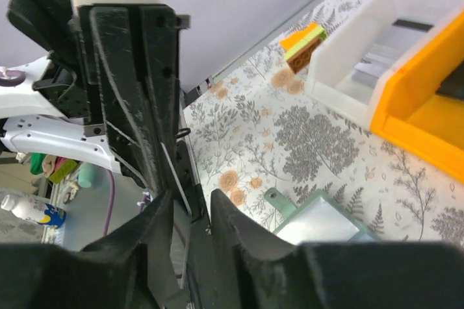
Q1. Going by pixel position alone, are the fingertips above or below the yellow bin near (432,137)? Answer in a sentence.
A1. The fingertips appear below the yellow bin near (432,137) in the image.

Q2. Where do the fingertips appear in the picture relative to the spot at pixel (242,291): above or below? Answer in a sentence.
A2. The fingertips appear above the spot at pixel (242,291) in the picture.

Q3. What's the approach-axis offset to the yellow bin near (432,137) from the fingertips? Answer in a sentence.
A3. The forward distance from the fingertips along the gripper's pointing direction to the yellow bin near (432,137) is 11.9 cm.

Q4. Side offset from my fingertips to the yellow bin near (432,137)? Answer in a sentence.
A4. The arm's lateral step to align the jaws with the yellow bin near (432,137) is 24.7 cm to the right.

